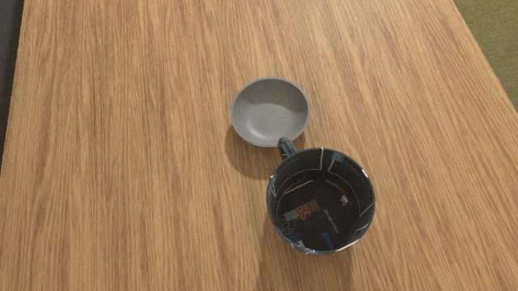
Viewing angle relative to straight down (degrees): 24
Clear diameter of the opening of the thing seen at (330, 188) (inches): 3
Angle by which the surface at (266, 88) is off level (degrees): 46
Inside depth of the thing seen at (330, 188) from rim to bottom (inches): 3
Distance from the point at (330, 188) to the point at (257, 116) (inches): 5
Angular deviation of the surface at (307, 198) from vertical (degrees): 90
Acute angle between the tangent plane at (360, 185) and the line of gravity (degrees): 3
